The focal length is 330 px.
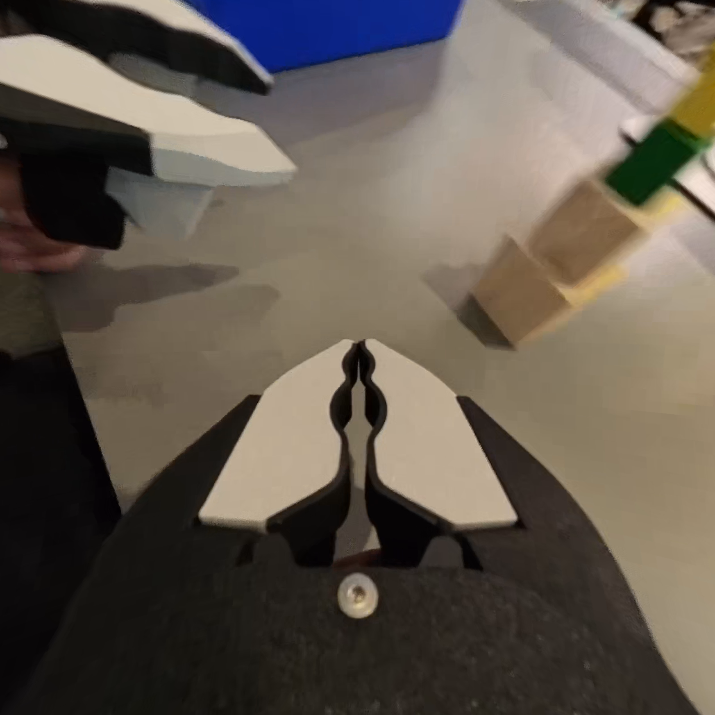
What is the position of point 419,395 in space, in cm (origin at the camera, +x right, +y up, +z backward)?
(1.8, -1.1, -9.4)

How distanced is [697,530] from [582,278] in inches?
6.10

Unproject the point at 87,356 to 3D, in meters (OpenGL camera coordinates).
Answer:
(-0.139, 0.000, -0.173)

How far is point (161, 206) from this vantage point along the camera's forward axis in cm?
13.8

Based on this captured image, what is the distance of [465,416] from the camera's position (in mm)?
87

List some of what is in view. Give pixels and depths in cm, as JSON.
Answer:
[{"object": "tower", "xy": [564, 263], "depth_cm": 17.2}]

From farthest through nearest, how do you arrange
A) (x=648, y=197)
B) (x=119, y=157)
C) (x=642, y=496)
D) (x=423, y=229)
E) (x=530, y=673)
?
(x=423, y=229) → (x=642, y=496) → (x=648, y=197) → (x=119, y=157) → (x=530, y=673)

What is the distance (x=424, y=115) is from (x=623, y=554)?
36.3 centimetres

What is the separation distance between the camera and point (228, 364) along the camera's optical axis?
0.596ft

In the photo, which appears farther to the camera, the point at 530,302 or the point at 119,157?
the point at 530,302

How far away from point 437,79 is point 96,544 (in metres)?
0.502

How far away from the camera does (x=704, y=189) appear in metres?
0.317

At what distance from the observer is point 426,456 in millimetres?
76

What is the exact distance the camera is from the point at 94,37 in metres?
0.128

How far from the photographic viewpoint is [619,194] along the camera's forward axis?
0.147 m

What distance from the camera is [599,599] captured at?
0.166 feet

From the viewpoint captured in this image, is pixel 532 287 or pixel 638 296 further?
pixel 638 296

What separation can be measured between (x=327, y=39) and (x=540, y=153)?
22.0 cm
